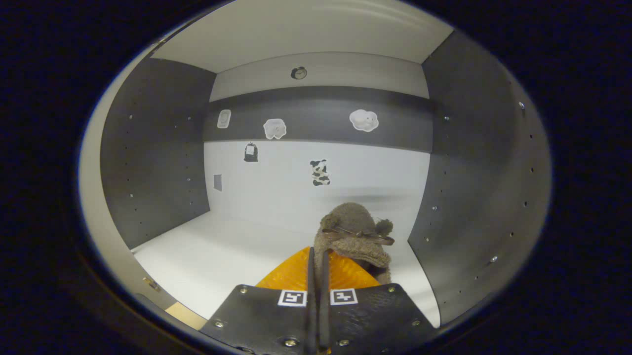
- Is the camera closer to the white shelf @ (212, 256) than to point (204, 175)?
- Yes
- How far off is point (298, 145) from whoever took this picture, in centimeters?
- 28.5 cm
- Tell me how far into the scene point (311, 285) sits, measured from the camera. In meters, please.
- 0.076 m
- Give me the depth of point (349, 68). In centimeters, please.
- 22.8 cm
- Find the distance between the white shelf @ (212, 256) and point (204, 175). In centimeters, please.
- 24.9 cm
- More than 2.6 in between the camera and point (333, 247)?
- Yes
